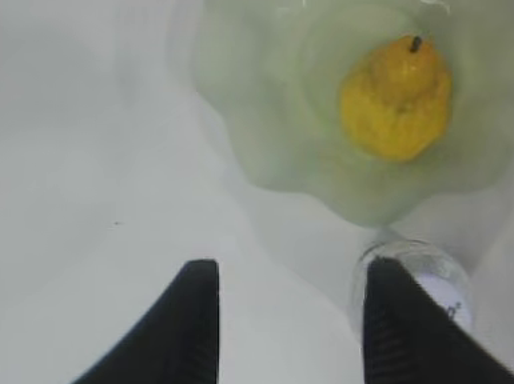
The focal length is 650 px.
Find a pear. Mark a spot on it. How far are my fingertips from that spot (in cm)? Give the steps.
Where the fingertips would meet: pixel (290, 307), depth ≈ 12.0 cm
Pear: pixel (395, 98), depth ≈ 36.8 cm
Ahead = object depth - fingertip depth = 36.8 - 12.0 = 24.8 cm
Right of the fingertips ≈ 6.4 cm
Down from the fingertips ≈ -5.2 cm
Straight-line distance = √(ahead² + right² + down²) = √(24.8² + 6.4² + (-5.2)²) = 26.1 cm
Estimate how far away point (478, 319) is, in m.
0.41
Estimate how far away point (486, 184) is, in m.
0.37
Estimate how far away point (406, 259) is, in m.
0.27
